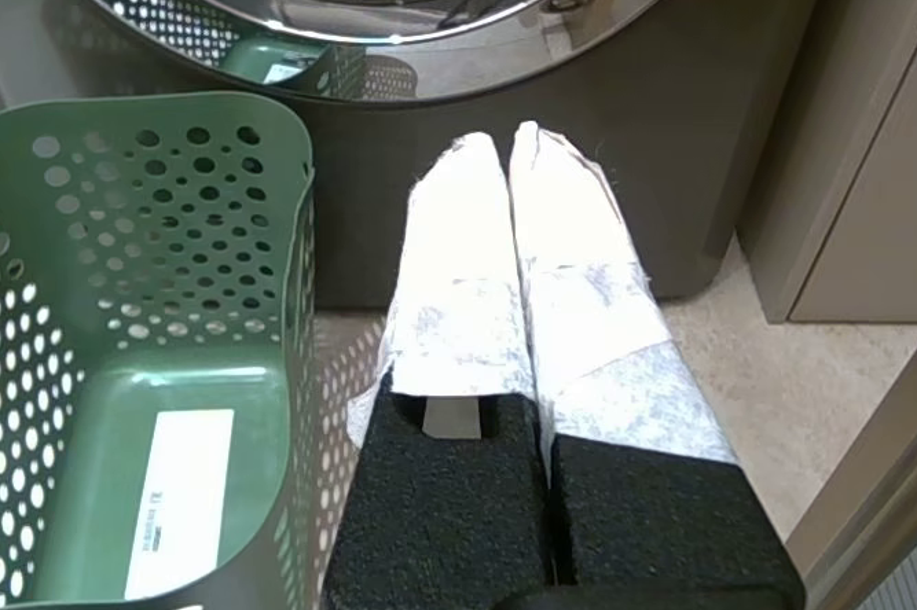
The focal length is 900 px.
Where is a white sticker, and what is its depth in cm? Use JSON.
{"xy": [175, 551], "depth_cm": 72.4}
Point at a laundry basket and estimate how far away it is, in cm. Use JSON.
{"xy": [47, 485], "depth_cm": 73.8}
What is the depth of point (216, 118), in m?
0.69
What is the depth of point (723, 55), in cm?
68.3
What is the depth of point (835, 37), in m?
0.71
